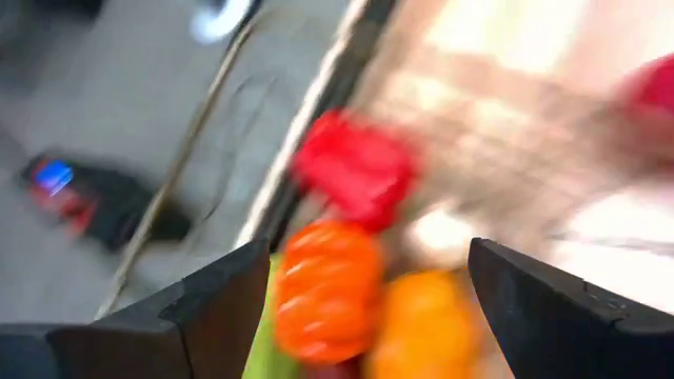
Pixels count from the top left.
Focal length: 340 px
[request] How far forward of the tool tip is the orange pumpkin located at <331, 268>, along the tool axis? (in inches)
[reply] 2.5
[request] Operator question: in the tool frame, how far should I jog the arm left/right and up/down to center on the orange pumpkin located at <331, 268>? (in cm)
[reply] left by 1.5 and down by 4.7
